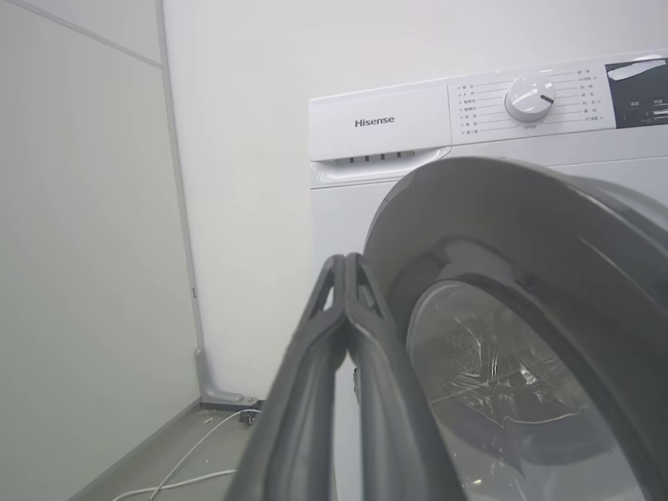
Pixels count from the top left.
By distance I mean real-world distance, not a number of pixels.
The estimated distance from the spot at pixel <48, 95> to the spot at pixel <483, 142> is 99.6cm.
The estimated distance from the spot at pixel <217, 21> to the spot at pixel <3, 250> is 87.4cm.
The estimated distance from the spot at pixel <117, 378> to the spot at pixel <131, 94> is 82.5cm.
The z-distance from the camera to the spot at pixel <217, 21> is 108.2cm.
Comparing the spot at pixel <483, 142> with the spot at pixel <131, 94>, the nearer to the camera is the spot at pixel <483, 142>.
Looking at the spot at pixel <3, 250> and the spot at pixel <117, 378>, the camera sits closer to the spot at pixel <3, 250>.
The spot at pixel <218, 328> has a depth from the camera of 127.1cm.
